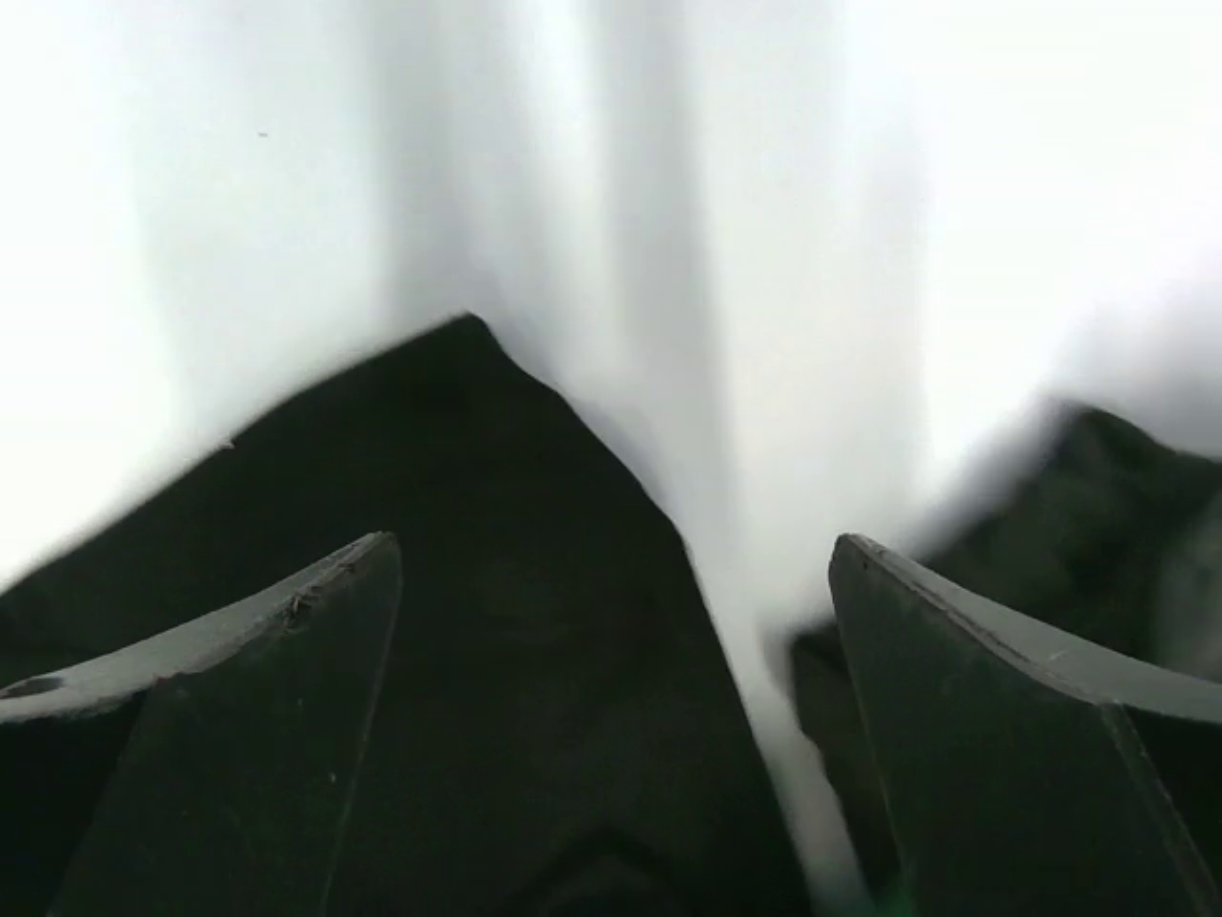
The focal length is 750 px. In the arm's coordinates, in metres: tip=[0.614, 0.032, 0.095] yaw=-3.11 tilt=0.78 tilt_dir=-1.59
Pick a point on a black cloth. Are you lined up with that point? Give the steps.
Black cloth: at (562, 744)
Where the gripper would land if lowered straight down: (604, 496)
Offset right in the image ~ -0.012 m
Offset up in the image ~ -0.077 m
Image right, in the arm's axes = (cos(yaw), sin(yaw)) = (cos(-3.11), sin(-3.11)) = (-1.000, -0.032)
Image up, in the arm's axes = (-sin(yaw), cos(yaw)) = (0.032, -1.000)
Move = offset right * image right + offset up * image up = -0.012 * (-1.000, -0.032) + (-0.077) * (0.032, -1.000) = (0.010, 0.077) m
New position = tip + move = (0.614, 0.032) + (0.010, 0.077) = (0.624, 0.109) m
Length of the move = sqrt(0.010**2 + 0.077**2) = 0.078 m
Lined up (within 0.02 m)? 0.078 >= 0.02, so no
